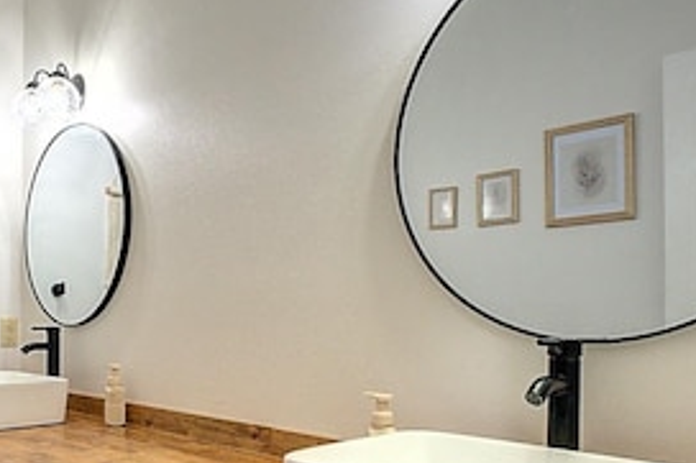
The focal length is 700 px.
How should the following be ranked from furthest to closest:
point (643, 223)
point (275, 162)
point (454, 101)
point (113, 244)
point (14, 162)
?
point (14, 162), point (113, 244), point (275, 162), point (454, 101), point (643, 223)

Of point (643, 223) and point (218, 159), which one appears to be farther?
point (218, 159)

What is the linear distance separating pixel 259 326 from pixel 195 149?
0.55 meters

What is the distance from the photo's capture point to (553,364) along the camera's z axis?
3.93ft

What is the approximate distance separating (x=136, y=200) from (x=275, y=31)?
27.3 inches

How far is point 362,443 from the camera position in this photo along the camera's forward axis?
117 centimetres

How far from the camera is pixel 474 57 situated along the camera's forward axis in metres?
1.42

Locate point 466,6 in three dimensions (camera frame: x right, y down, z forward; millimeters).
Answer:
(205, -412, 1438)

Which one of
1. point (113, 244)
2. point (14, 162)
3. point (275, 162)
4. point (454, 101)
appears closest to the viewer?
point (454, 101)

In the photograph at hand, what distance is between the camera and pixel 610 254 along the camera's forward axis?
1244 millimetres

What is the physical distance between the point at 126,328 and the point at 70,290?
1.15 ft

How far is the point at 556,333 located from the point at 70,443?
3.92ft

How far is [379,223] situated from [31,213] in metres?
1.57

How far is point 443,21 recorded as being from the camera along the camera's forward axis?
146 centimetres

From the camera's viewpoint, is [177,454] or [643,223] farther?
[177,454]

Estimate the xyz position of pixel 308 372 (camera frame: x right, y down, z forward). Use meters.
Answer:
(-0.10, 0.33, 1.62)

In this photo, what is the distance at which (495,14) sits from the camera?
1406 millimetres

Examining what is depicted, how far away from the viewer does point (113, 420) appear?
196 cm

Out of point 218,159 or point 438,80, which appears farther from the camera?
point 218,159

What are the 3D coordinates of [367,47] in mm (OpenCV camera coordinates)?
(26, -387, 1598)

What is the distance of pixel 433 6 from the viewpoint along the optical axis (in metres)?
1.51

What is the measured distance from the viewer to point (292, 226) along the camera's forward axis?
1.70m

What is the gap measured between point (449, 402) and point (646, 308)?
0.38m
